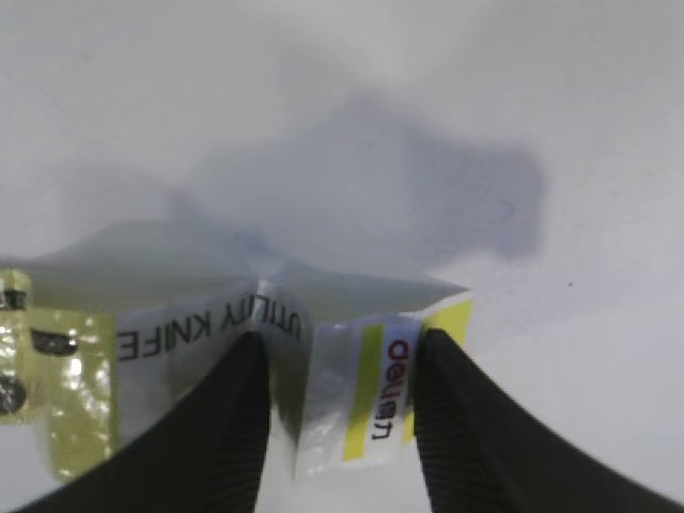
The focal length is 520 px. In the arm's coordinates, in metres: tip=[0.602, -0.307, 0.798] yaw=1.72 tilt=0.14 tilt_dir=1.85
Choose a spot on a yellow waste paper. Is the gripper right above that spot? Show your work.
Yellow waste paper: pixel (370, 385)
Where the gripper would land: (339, 346)
Offset right in the image: about 0.005 m
Offset up in the image: about -0.002 m
Image right, in the arm's axes = (cos(yaw), sin(yaw)) = (cos(1.72), sin(1.72)) = (-0.149, 0.989)
Image up, in the arm's axes = (-sin(yaw), cos(yaw)) = (-0.989, -0.149)
Move = offset right * image right + offset up * image up = 0.005 * (-0.149, 0.989) + (-0.002) * (-0.989, -0.149) = (0.001, 0.005) m
Target = tip + move = (0.602, -0.307) + (0.001, 0.005) = (0.603, -0.302) m
Distance to move = sqrt(0.001^2 + 0.005^2) = 0.005 m
Lined up (within 0.02 m)? 0.005 < 0.02, so yes
